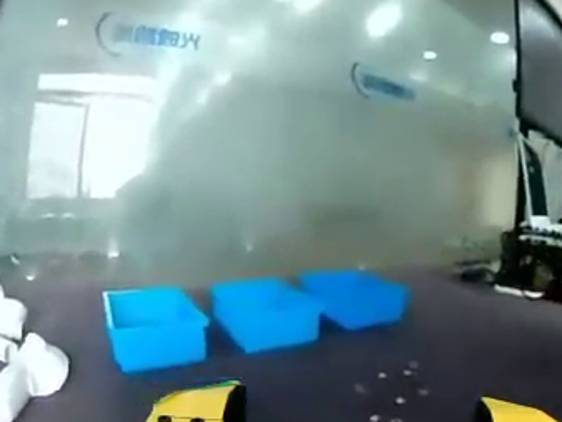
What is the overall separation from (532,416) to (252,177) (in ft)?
2.426

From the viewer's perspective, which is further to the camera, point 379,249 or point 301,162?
point 379,249

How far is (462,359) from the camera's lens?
36.7 centimetres

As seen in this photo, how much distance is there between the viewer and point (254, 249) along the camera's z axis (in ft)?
2.610

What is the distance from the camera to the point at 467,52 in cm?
110.3

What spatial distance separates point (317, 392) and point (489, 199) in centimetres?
120.3

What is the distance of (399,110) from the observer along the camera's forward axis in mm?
964

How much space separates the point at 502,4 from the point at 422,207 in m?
1.162

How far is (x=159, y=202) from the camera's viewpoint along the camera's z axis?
2.287 ft

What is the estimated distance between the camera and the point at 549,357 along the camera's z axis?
32.8 centimetres

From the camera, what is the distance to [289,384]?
33.7 cm

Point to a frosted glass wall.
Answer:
(237, 140)

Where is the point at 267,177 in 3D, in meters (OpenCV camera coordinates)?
(-0.031, -0.075, 0.799)

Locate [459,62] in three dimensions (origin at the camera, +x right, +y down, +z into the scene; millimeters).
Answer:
(610, -556, 1084)

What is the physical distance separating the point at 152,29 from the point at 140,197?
35.2 cm

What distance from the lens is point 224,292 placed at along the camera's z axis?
0.547 m

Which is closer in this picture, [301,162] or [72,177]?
[72,177]
